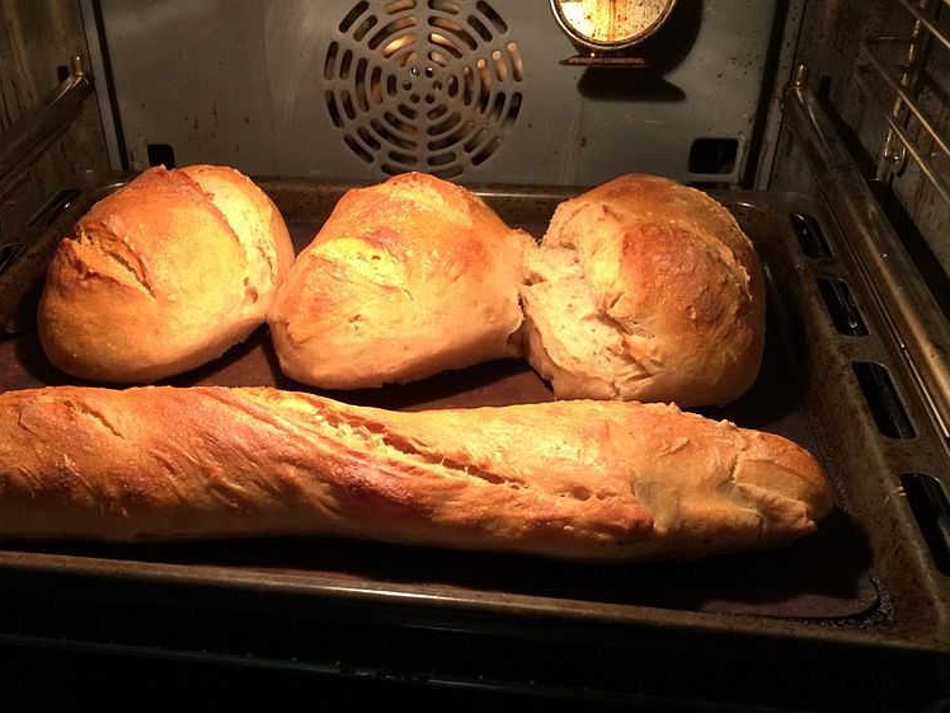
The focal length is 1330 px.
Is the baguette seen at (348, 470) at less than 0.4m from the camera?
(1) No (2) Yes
1
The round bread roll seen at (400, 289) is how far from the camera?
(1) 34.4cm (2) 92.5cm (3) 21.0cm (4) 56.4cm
4
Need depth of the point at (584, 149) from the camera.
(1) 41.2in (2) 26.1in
2
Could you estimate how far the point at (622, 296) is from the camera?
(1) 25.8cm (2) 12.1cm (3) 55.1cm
3
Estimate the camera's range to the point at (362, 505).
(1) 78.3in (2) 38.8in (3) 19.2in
3
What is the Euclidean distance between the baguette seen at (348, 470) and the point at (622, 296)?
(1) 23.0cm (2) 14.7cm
2
